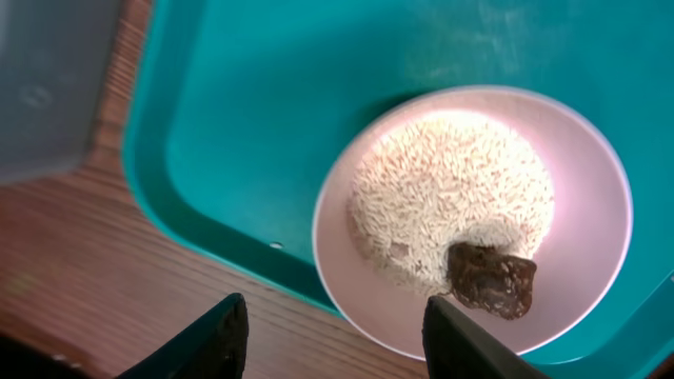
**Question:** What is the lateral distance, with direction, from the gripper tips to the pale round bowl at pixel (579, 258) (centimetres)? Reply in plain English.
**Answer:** To line the gripper up with the pale round bowl, it needs to move 11.5 cm right.

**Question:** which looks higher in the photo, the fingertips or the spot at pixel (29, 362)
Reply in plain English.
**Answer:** In the photo, the fingertips appear higher than the spot at pixel (29, 362).

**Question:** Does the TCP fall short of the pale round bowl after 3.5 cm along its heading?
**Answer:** yes

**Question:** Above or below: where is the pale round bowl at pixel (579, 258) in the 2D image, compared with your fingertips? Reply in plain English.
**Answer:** The pale round bowl at pixel (579, 258) appears above the fingertips in the 2D image.

